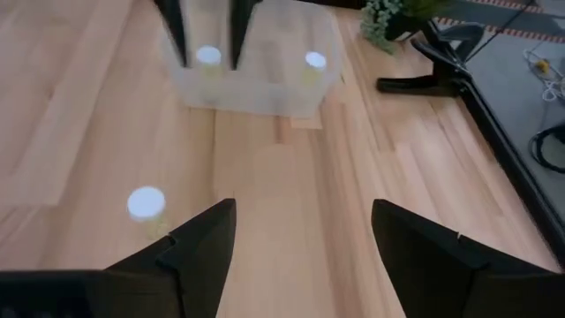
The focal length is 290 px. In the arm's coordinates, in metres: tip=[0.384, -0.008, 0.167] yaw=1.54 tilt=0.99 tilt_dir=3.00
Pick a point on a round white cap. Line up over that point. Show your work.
Round white cap: pixel (314, 57)
Going straight down, the gripper lands at: (258, 298)
Error right in the picture ≈ 0.048 m
Error up in the picture ≈ 0.256 m
Picture right, in the arm's axes = (cos(yaw), sin(yaw)) = (cos(1.54), sin(1.54)) = (0.031, 1.000)
Picture up, in the arm's axes = (-sin(yaw), cos(yaw)) = (-1.000, 0.031)
Move = error right · picture right + error up · picture up = 0.048 · (0.031, 1.000) + 0.256 · (-1.000, 0.031) = (-0.255, 0.056) m
Target = tip + move = (0.384, -0.008) + (-0.255, 0.056) = (0.129, 0.048) m
Length of the move = √((-0.255)² + 0.056²) = 0.261 m
Lined up before the move (within 0.02 m)? 0.261 ≥ 0.02, so no
